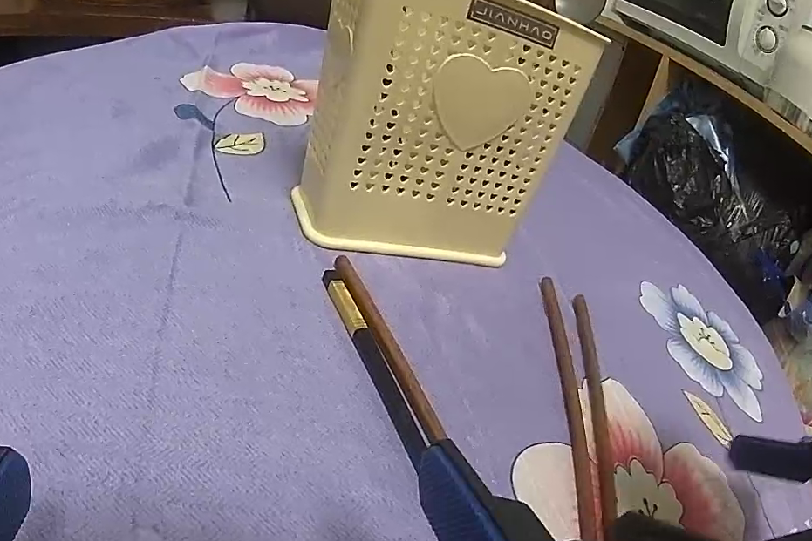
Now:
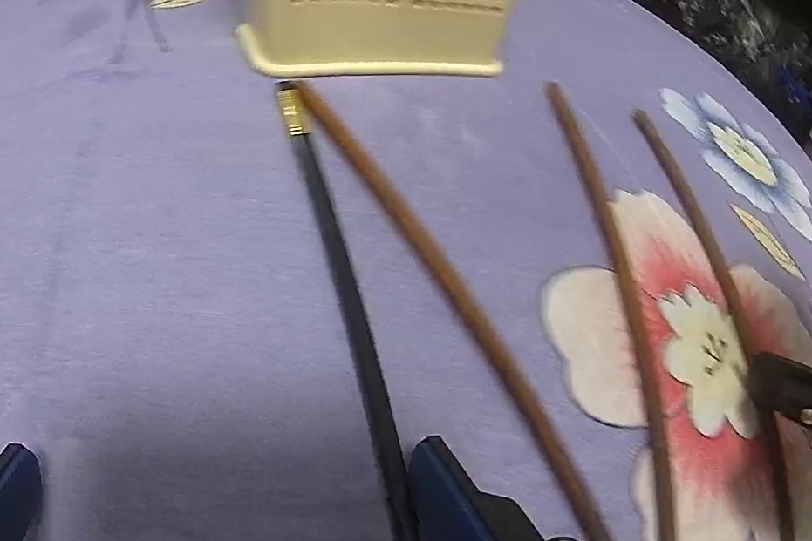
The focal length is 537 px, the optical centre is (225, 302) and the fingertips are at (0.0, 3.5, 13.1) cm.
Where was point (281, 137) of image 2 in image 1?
[323, 307]
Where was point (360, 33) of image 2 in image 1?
[398, 220]
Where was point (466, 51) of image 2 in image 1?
[479, 244]
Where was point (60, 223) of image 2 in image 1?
[141, 349]
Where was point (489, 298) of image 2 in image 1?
[475, 463]
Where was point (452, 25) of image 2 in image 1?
[473, 222]
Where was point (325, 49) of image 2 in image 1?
[367, 230]
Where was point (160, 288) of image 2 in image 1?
[226, 423]
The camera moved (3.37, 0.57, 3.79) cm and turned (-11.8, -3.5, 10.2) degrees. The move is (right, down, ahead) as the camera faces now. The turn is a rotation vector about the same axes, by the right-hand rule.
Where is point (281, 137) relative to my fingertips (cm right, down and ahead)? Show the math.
Same point in image 1: (323, 307)
Lens distortion: small
Corrected for the turn = (323, 307) rotated by (11.8, 3.5, -10.2) degrees = (349, 174)
Shift in x = 349 − 281 = 68 px
Pixels from centre = 349 − 225 = 124 px
Depth = (focal length × move right − pixels from centre × move ahead) / shift = (537 × 3.37 − 124 × 3.79) / 68 = (1809.69 − 469.96) / 68 = 1339.73 / 68 = 19.7 cm
Right of the camera ≈ 2.2 cm
Down from the camera ≈ -6.3 cm
From the fingertips = (right, down, depth) − fingertips = (2.2, -6.3, 19.7) − (0.0, 3.5, 13.1) = (2.2, -9.8, 6.6) cm
Would closing now pinch that exact spot? no
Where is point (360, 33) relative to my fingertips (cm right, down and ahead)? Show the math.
Same point in image 1: (398, 220)
Lens distortion: too large to triangulate
Depth by eye ≈ 21.2 cm
Right of the camera ≈ 6.0 cm
Down from the camera ≈ -12.0 cm
From the fingertips = (right, down, depth) − fingertips = (6.0, -12.0, 21.2) − (0.0, 3.5, 13.1) = (6.0, -15.5, 8.1) cm
Would closing now pinch that exact spot? no
